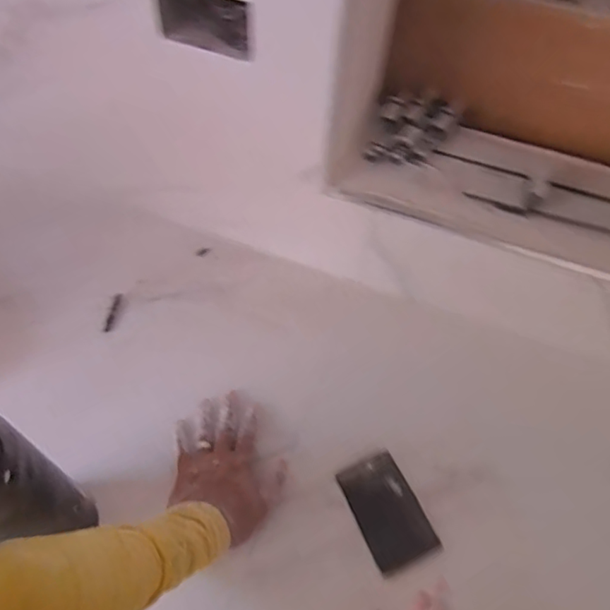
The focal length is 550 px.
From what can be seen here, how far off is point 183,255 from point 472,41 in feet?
1.555

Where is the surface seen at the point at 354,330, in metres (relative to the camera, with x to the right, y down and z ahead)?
(0.063, 0.032, 0.703)

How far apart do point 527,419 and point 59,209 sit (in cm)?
69.9

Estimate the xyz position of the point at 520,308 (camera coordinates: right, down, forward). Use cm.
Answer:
(25.1, 0.4, 63.7)

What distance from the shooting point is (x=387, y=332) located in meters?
0.689

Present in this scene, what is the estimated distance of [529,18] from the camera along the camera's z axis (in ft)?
2.151

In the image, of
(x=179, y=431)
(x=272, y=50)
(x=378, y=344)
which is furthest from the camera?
(x=378, y=344)

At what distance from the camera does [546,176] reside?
65.1 centimetres

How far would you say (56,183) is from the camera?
79.9 centimetres

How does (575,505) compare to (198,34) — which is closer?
(198,34)

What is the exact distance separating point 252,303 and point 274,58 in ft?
1.049

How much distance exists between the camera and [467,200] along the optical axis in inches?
25.05

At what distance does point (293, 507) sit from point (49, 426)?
0.946ft

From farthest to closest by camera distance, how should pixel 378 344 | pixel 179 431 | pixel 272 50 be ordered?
pixel 378 344
pixel 179 431
pixel 272 50

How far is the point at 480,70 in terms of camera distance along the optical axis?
69.7cm

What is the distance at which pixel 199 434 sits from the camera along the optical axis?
2.042 ft

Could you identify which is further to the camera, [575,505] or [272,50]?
[575,505]

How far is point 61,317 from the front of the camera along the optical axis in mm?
711

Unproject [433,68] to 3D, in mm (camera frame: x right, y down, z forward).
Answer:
(167, -310, 714)

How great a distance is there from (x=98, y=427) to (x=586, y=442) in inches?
22.28

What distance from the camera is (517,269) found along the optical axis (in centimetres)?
63.1

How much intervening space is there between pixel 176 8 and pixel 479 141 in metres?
0.384

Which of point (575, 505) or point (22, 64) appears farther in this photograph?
point (22, 64)
